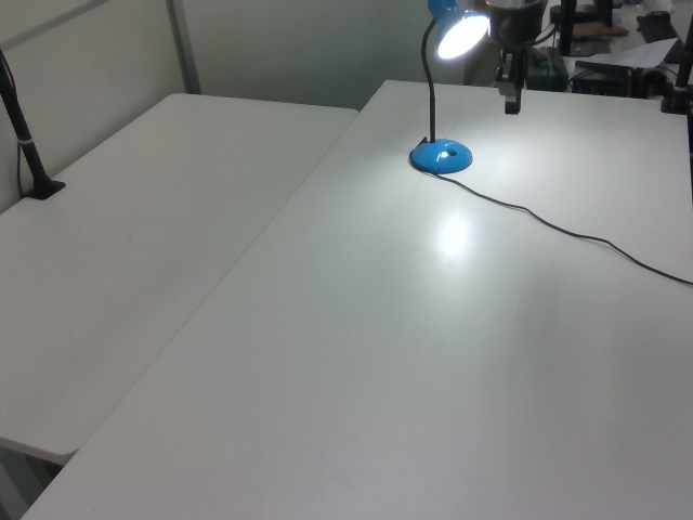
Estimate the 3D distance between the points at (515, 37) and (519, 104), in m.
0.126
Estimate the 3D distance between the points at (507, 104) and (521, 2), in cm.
17.3
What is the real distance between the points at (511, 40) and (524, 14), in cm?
3.9
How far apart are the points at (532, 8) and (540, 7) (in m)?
0.012
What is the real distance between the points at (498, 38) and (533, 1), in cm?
7.0
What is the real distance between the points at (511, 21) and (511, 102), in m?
0.138
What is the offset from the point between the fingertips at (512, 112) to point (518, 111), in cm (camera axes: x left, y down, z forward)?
-0.5, 0.1, -1.3
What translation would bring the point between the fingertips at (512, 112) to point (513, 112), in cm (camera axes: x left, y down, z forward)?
0.2, 0.4, -1.7
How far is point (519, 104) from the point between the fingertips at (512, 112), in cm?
2.1
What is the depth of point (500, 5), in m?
0.912
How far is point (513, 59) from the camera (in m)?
0.955
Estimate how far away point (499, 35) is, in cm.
94.7
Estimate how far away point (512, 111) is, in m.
1.039
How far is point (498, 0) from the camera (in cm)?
90.9
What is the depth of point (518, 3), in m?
0.901
